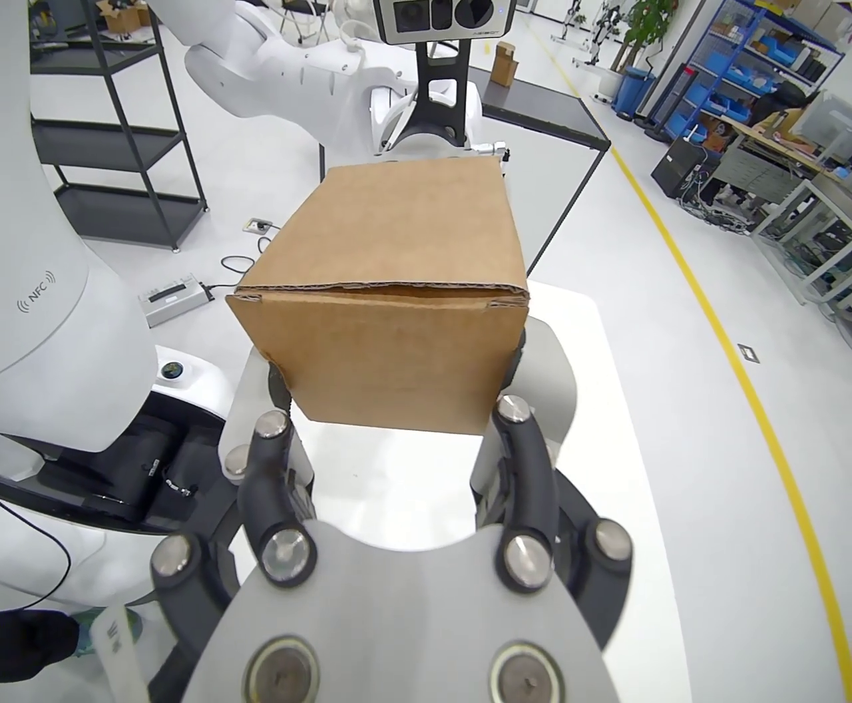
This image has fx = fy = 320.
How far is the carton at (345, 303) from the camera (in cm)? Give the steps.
Actual span ≈ 8.6 cm
Endpoints: (232, 311), (528, 292)
Span in pixels = √((528 - 232)² + (311 - 292)²) = 297 px
Depth = focal length × actual span / span in pixels = 320 × 8.6 / 297 = 9.3 cm
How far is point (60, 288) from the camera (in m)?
0.249
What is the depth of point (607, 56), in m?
4.000
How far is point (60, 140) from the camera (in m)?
1.028
